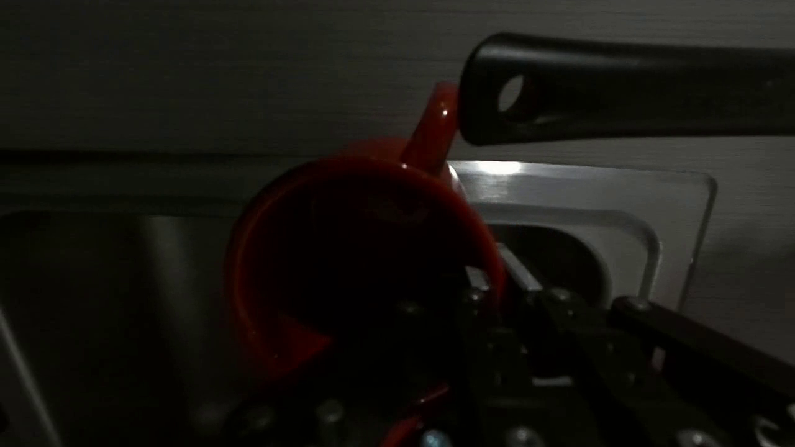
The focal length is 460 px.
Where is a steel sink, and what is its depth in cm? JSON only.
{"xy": [590, 190], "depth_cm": 22.4}
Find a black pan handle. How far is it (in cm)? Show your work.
Pixel: (621, 90)
Opposite edges: (626, 43), (626, 137)
Size in pixels = 137 - 43 = 94 px
Real size: about 2.5 cm
Distance = focal length * real size / size in pixels = 460 * 2.5 / 94 = 12.2 cm
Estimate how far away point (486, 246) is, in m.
0.145
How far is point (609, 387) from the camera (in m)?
0.087
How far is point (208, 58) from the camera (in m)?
0.203
